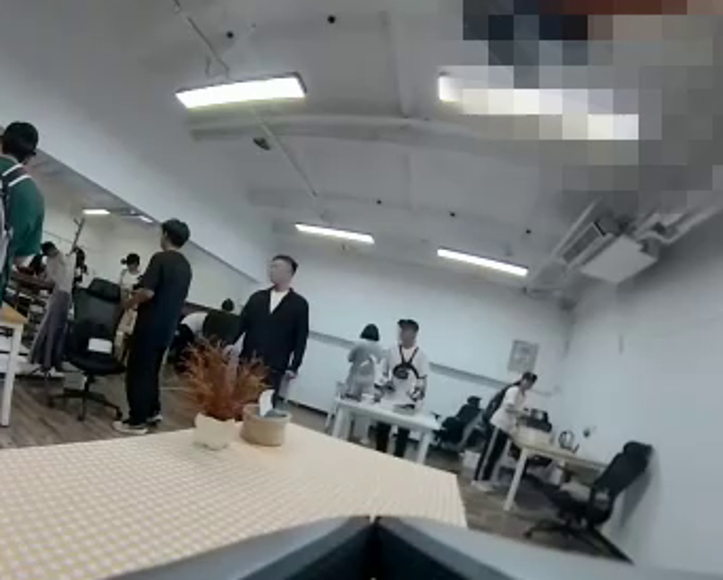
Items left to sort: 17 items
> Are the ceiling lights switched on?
Yes, the ceiling lights are glowing.
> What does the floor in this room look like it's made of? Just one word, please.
Wood
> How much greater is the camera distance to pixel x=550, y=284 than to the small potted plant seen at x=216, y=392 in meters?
Pixel x=550, y=284 sits 3.86 meters further back.
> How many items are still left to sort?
17 items left
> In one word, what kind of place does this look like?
Office
